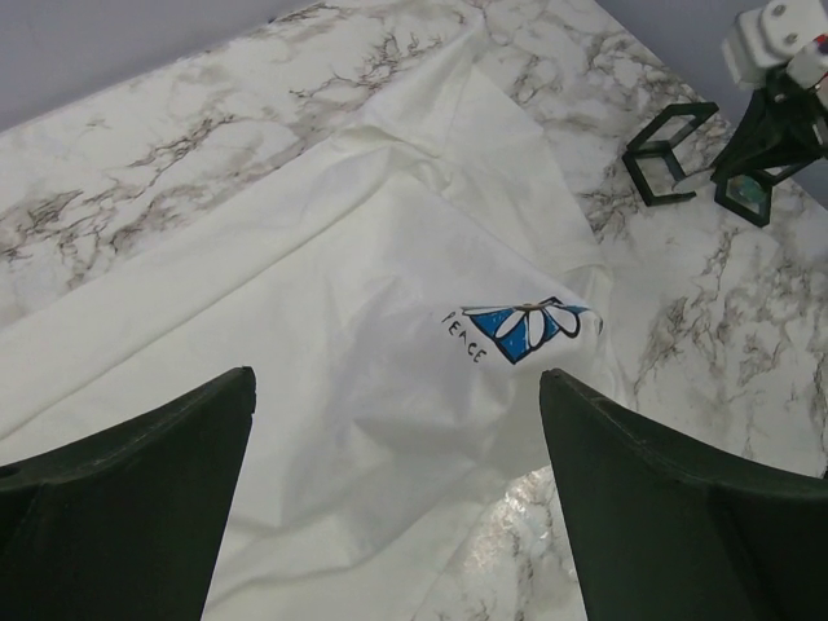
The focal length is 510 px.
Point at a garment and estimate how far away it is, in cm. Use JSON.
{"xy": [397, 281], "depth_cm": 43.4}
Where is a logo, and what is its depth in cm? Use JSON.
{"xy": [519, 330], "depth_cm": 28.1}
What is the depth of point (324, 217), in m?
0.435
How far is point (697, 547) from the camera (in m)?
0.067
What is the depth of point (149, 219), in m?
0.396
